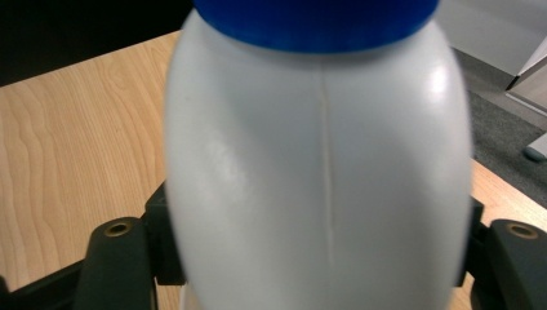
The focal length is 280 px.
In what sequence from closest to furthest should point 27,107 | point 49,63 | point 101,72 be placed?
1. point 27,107
2. point 101,72
3. point 49,63

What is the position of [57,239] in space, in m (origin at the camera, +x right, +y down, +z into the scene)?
(-0.187, 0.074, 0.241)

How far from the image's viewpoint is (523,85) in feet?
4.078

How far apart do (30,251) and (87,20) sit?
1.078 metres

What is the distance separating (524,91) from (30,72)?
6.557 feet

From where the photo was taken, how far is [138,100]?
1.160 feet

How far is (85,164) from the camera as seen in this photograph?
0.957ft

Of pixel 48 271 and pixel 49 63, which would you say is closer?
pixel 48 271

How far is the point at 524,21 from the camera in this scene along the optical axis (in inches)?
42.65

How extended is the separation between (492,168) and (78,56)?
158.6 centimetres

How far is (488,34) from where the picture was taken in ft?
3.893

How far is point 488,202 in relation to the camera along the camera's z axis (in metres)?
0.248

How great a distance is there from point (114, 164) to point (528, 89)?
1620 mm

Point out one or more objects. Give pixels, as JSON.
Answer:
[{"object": "bottle", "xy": [316, 173]}]

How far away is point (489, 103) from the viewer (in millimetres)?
1186

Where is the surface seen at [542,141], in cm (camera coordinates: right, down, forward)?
(97.4, -4.8, 100.8)

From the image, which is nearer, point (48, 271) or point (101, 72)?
point (48, 271)

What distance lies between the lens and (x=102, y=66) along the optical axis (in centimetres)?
40.6
